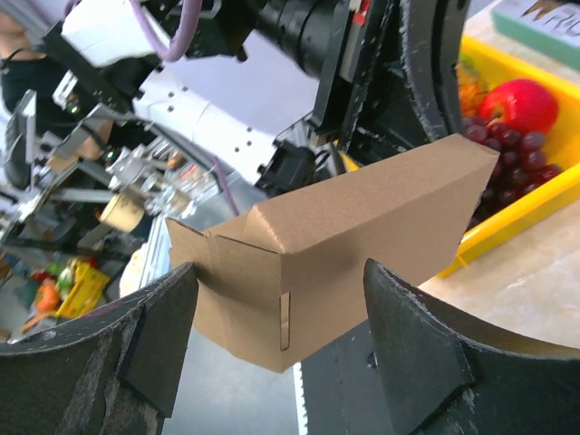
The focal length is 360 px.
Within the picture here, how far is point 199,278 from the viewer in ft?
0.489

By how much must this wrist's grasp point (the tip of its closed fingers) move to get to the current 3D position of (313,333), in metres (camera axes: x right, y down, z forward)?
(0.014, 0.032, 0.014)

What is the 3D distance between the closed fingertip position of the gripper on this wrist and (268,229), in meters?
0.029

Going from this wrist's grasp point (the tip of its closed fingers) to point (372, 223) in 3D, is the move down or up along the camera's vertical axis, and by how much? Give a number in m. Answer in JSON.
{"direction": "up", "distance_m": 0.019}

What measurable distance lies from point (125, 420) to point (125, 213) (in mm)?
2716

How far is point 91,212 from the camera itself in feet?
10.084

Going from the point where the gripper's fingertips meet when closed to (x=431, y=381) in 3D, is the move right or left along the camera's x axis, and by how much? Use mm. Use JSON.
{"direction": "right", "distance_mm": 37}

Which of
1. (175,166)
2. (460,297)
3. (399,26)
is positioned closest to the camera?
(399,26)

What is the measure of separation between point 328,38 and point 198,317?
0.157 metres

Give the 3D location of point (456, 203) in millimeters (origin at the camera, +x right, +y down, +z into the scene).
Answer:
(82, -8, 174)

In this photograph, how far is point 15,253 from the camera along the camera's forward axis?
2.760 meters

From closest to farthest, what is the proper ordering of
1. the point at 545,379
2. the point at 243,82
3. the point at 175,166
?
1. the point at 545,379
2. the point at 243,82
3. the point at 175,166

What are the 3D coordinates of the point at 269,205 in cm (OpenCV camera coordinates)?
(-0.8, -0.6, 13.2)

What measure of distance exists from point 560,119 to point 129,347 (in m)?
0.490

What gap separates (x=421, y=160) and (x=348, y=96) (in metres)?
0.069

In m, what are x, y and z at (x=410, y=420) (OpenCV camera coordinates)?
(0.033, 0.055, 0.096)

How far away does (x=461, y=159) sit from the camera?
0.170 meters

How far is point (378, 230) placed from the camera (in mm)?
144

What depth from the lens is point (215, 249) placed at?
5.23 inches

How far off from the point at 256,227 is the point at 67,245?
3.303 m

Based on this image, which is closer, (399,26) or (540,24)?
(399,26)

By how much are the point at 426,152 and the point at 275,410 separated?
16.26 inches

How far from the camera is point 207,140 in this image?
0.484 metres

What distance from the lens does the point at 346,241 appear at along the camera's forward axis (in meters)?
0.135

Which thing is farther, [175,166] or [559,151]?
[175,166]

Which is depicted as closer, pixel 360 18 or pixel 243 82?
pixel 360 18

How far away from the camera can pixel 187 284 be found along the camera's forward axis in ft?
0.430
